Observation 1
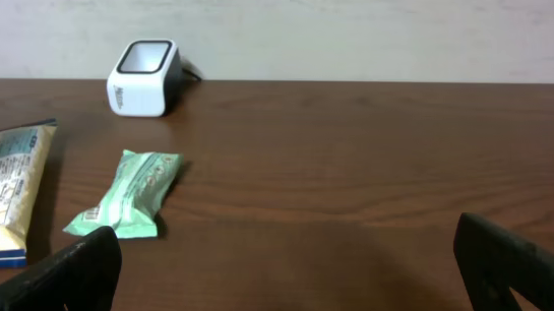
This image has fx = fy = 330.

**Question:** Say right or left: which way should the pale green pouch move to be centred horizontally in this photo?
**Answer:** right

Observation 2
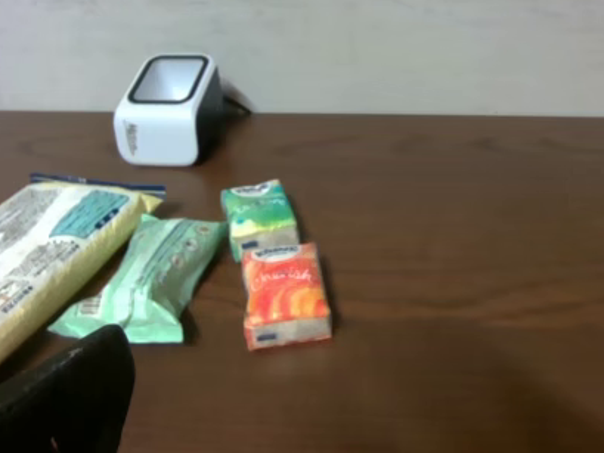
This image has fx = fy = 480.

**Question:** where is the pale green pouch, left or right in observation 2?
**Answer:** left

